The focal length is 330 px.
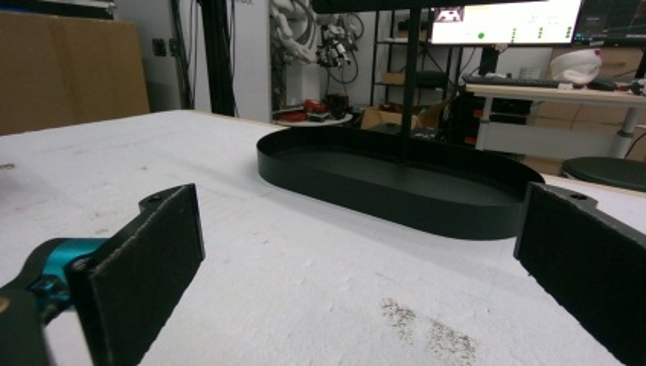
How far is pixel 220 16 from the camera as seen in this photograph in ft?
4.405

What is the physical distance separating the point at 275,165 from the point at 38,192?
0.742ft

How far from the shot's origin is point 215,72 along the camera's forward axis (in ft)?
4.719

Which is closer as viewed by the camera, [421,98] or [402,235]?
[402,235]

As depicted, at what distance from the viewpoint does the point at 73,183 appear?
1.101 ft

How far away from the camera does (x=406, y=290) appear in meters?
0.196

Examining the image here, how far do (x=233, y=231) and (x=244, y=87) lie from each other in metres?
2.472

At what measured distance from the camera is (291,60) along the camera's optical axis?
296.8 cm

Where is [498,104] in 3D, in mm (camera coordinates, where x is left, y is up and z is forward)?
(-1178, 521, 2201)

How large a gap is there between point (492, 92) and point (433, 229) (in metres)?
1.216

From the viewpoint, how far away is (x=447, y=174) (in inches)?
14.69

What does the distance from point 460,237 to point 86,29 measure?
80.61 inches

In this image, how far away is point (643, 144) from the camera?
1738 millimetres

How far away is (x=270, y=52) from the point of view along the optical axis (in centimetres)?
271.0

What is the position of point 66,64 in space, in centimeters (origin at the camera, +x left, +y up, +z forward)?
(124.2, 57.0, 159.1)

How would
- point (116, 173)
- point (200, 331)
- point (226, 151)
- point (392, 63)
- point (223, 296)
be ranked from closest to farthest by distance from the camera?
point (200, 331)
point (223, 296)
point (116, 173)
point (226, 151)
point (392, 63)

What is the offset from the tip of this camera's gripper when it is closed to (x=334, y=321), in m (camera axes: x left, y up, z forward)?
(0.003, -0.067, 0.062)

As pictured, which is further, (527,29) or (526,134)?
(526,134)

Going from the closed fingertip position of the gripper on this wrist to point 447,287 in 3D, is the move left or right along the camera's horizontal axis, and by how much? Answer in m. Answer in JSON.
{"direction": "right", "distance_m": 0.066}

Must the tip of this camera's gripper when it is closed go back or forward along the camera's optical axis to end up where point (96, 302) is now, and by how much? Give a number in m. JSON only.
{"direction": "back", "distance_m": 0.061}

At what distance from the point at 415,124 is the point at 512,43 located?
1062mm

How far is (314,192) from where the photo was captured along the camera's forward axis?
0.310 meters

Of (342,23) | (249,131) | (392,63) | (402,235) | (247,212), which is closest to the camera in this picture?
(402,235)

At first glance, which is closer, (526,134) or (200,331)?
(200,331)

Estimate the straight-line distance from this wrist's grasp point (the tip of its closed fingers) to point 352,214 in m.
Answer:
0.173

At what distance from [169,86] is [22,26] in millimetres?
810

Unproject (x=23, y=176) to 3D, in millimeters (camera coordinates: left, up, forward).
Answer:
(322, 7, 354)
